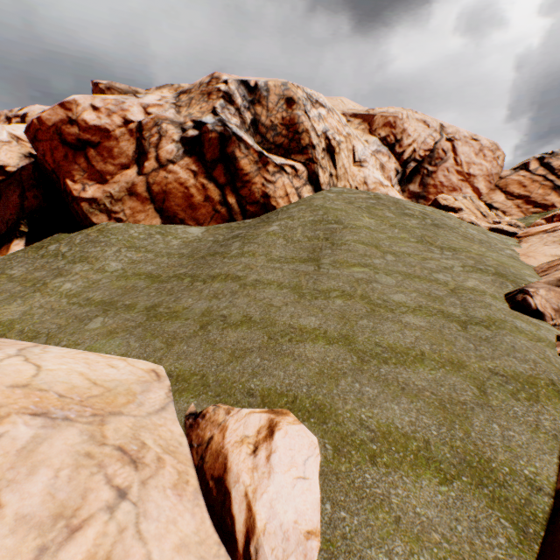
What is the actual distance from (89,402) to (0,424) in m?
1.57

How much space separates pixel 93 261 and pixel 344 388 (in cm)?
1942

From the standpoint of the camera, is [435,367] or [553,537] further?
[435,367]

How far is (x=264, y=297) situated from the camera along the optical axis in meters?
12.4

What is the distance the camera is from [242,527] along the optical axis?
15.2 ft

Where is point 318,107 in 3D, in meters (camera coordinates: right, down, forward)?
(4.07, -18.49, 29.95)

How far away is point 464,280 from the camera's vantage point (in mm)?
13578

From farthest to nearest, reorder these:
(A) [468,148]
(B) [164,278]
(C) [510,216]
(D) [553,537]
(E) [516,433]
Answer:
(A) [468,148] → (C) [510,216] → (B) [164,278] → (E) [516,433] → (D) [553,537]

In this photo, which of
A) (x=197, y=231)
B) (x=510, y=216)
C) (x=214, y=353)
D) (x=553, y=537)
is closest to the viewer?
(x=553, y=537)

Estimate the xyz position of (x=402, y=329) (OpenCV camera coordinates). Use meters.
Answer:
(4.21, 1.70, 9.66)

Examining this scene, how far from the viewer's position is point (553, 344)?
31.1ft

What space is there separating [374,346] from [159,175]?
76.1 feet

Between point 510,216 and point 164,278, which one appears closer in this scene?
point 164,278

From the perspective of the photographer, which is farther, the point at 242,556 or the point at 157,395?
the point at 157,395

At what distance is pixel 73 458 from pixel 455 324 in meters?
11.2

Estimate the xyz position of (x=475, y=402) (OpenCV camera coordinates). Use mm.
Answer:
(4761, 2993, 6816)

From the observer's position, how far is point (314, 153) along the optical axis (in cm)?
2833

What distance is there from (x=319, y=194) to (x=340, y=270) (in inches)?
607

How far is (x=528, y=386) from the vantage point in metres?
7.21

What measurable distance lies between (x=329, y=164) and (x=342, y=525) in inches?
1248

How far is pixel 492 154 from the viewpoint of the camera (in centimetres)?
4966

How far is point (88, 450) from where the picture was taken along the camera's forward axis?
5.31 m

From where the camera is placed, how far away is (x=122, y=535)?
166 inches
